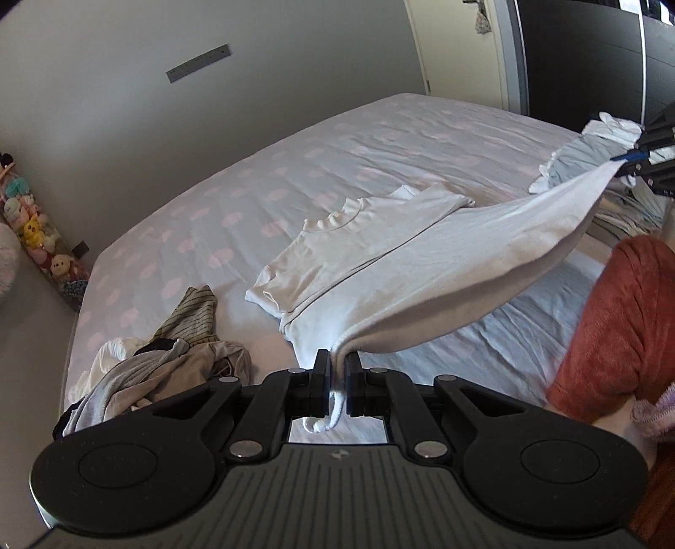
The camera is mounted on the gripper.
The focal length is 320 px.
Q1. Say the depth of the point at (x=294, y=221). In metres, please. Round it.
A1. 0.75 metres.

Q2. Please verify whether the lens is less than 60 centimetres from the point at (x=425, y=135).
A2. No.

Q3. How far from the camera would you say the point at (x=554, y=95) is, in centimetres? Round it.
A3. 137 centimetres.

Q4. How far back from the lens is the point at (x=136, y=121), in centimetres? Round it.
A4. 146 centimetres.

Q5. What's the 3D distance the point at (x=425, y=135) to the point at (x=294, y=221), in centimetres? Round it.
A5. 54 centimetres.

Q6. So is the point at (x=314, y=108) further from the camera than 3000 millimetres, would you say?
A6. No.

